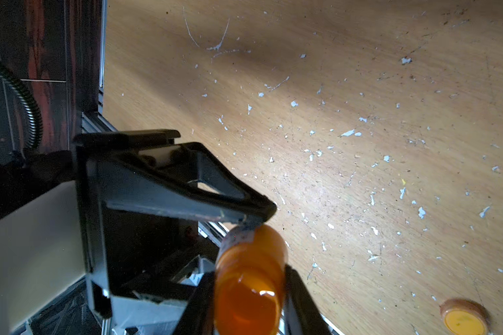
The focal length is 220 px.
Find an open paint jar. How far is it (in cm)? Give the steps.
Location: (247, 289)
Edge pixels: (215, 286), (285, 290)
Apparent span = sqrt((285 - 215)**2 + (290 - 286)**2) = 70 px
Actual span ~ 2.5 cm
Depth = focal length * actual span / apparent span = 220 * 2.5 / 70 = 7.9 cm
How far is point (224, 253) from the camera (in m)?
0.09
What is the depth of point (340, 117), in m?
0.25
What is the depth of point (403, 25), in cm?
20.4
